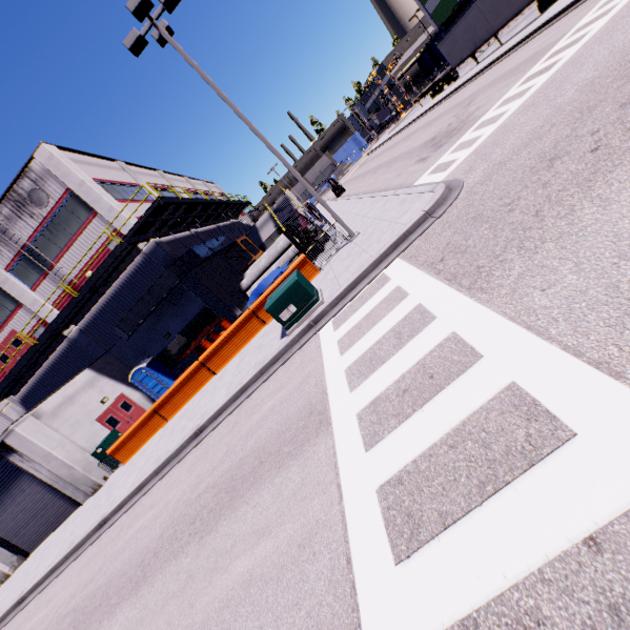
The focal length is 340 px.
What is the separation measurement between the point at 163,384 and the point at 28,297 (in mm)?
10070

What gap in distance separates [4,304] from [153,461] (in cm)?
1834

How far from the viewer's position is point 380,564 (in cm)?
311

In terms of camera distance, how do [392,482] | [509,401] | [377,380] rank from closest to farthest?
[509,401] → [392,482] → [377,380]

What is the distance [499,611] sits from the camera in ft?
7.36

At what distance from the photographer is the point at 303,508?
14.7 ft

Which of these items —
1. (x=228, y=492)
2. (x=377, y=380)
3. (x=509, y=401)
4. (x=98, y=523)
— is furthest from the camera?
(x=98, y=523)

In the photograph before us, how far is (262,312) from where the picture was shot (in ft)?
46.3

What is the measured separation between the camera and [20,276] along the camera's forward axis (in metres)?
21.3

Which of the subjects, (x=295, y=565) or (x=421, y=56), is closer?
(x=295, y=565)

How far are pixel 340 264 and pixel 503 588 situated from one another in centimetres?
1030

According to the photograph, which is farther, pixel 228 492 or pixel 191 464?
pixel 191 464

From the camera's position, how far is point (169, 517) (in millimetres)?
7785

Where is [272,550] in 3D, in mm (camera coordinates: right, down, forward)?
(-534, 2985, 4342)

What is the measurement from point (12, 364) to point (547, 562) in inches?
1196

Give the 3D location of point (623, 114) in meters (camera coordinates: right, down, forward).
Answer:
(5.01, -3.27, 5.38)

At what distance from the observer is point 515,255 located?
192 inches

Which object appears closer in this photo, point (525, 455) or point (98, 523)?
point (525, 455)

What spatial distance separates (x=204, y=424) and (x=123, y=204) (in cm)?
1777

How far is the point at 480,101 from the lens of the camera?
15.6 metres

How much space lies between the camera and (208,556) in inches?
212

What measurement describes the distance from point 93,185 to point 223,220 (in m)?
20.8

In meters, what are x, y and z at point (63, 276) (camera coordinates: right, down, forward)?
(-15.67, -2.45, 21.01)
